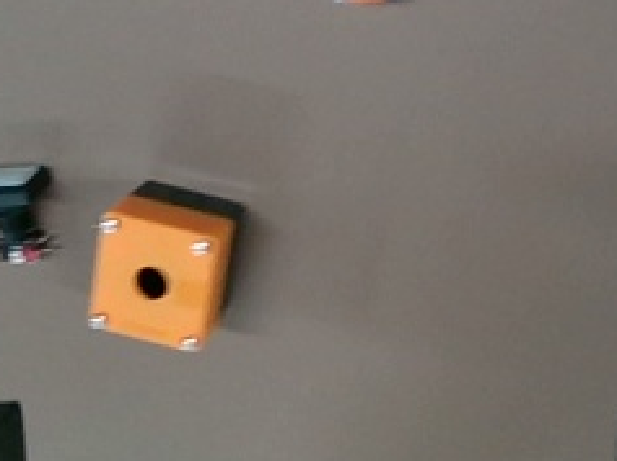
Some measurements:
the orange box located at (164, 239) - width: 79 millimeters
